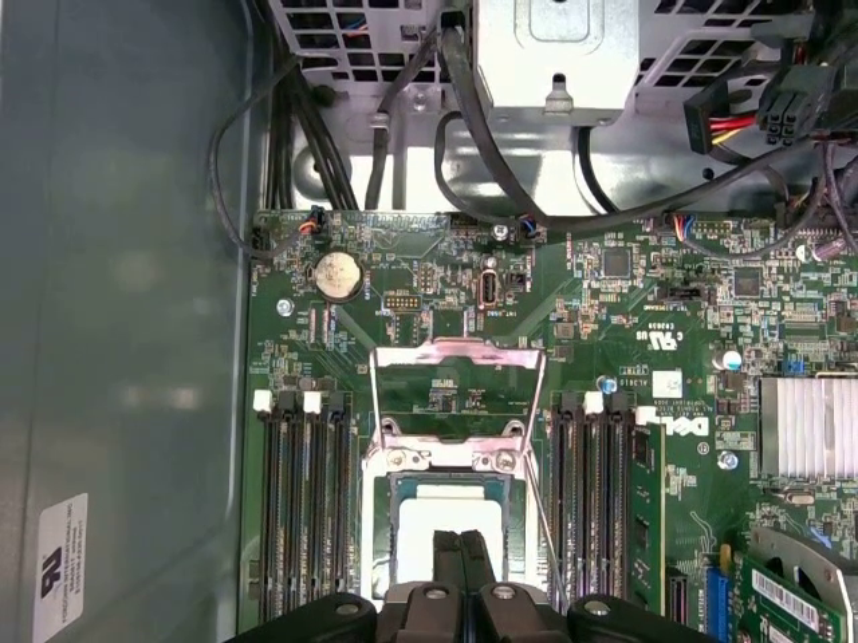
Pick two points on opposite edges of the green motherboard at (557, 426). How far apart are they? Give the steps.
True size ≈ 23.6 cm
Opposite edges: (246, 419), (802, 433)
Apparent size = √((802 − 246)² + (433 − 419)²) = 556 px
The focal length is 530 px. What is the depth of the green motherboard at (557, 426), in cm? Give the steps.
Distance = focal length × true size / apparent size = 530 × 23.6 / 556 = 22.5 cm
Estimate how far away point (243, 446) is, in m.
0.231
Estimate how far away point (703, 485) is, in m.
0.229
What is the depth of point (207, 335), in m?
0.200
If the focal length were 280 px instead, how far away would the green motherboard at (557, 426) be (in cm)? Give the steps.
Distance = focal length × true size / apparent size = 280 × 23.6 / 556 = 11.9 cm
